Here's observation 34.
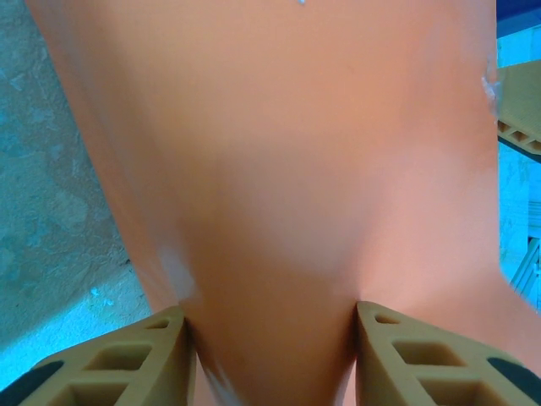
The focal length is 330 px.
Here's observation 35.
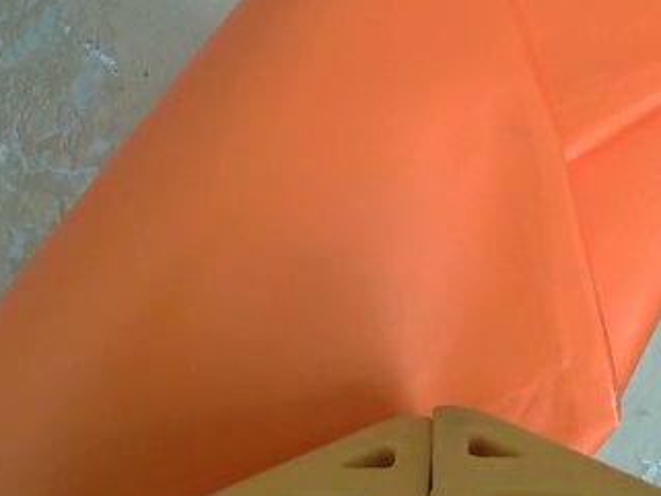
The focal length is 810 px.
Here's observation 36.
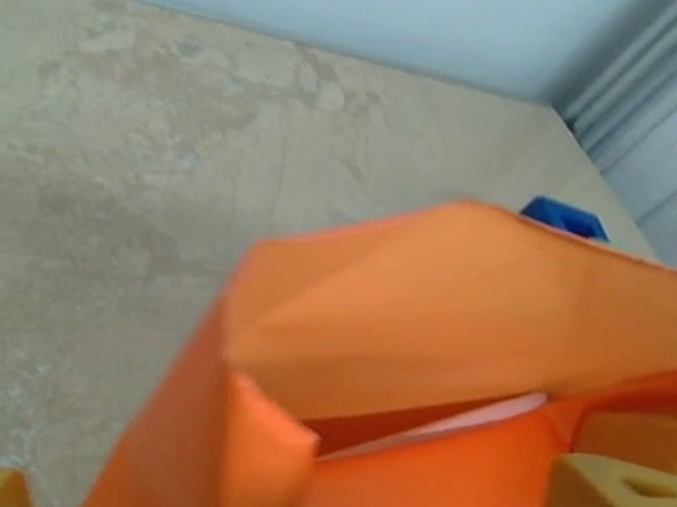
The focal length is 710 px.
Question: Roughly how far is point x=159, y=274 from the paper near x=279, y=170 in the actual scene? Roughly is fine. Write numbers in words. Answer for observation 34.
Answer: Five centimetres.

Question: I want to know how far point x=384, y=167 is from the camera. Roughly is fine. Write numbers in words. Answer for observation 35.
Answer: Ten centimetres.

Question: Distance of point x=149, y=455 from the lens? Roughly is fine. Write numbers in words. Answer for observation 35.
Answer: Nine centimetres.

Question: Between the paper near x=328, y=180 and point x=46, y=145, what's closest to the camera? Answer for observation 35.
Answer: The paper near x=328, y=180.

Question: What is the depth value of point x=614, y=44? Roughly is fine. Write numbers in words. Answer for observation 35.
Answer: Ten centimetres.

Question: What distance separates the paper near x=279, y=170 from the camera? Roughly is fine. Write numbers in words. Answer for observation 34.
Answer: Eight centimetres.

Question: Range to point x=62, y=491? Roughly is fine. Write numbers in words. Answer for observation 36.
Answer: Twenty-six centimetres.

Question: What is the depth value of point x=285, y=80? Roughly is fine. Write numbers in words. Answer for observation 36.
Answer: Fifty-three centimetres.

